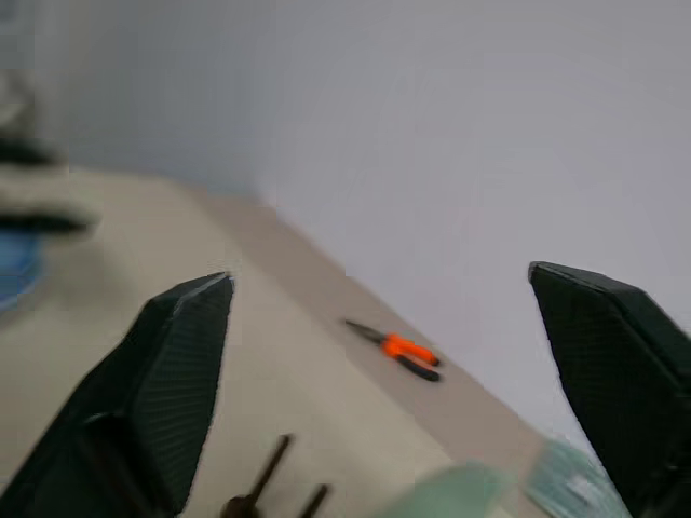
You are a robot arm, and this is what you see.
Input: Depth to the spot at pixel column 125, row 343, please. Report lengths in millimeters. Return JSON.
Output: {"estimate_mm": 65}
Input: Checking: how far is the spot at pixel column 571, row 353 from the spot at pixel column 125, row 343? Report lengths in millimeters. Return JSON.
Output: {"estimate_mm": 81}
Input: Kindly provide the distance between the spot at pixel column 221, row 309 and the spot at pixel column 538, row 290. Report lengths in millimeters. Return JSON.
Output: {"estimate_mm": 71}
Input: Let me know the depth of the spot at pixel column 571, row 353. Report lengths in millimeters. Return JSON.
Output: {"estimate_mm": 84}
Input: I need to know: is the spot at pixel column 204, row 291 over 180 millimeters from the camera? Return JSON.
Output: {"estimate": false}
